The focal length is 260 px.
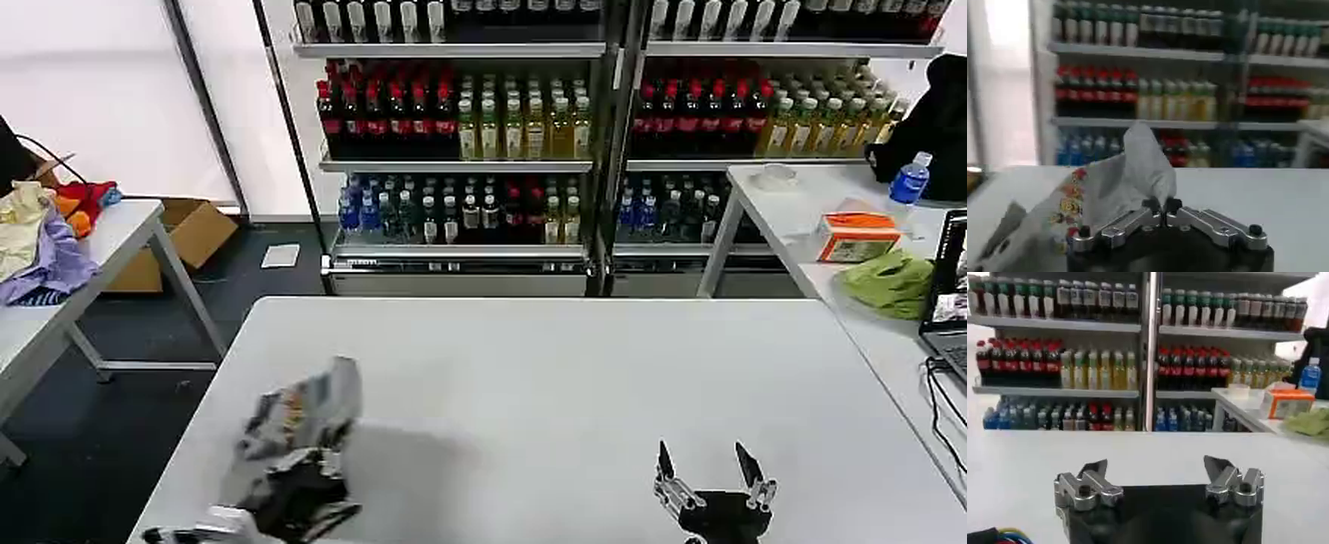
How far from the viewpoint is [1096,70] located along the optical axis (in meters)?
1.44

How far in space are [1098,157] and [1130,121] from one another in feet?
0.88

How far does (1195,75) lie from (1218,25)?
40.9cm

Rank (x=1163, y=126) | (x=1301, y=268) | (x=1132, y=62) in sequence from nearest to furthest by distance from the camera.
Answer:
(x=1301, y=268) < (x=1163, y=126) < (x=1132, y=62)

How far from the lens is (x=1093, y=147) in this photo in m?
1.39

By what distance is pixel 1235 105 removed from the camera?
126.2 cm

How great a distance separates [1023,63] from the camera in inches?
70.74

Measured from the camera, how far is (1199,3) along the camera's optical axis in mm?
1554

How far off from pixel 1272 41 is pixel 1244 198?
1155 millimetres

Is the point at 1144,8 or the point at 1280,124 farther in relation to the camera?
the point at 1280,124

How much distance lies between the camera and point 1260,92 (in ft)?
4.72

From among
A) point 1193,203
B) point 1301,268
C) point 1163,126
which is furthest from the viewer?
point 1163,126

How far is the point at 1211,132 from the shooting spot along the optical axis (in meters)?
1.50

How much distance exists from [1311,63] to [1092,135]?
1290 millimetres

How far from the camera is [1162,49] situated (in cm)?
128.2

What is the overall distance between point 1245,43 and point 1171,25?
37.6 cm

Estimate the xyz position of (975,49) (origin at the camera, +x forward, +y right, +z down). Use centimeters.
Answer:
(174.4, -117.3, -58.4)

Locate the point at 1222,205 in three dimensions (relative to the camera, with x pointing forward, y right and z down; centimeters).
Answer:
(50.1, 14.4, 13.5)

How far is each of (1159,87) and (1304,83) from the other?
851 mm

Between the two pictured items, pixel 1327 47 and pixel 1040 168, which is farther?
pixel 1327 47

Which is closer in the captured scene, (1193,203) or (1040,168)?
(1193,203)

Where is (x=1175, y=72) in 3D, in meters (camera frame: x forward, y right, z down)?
(1.674, 0.177, -0.406)

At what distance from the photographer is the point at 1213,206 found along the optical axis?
49.5 centimetres
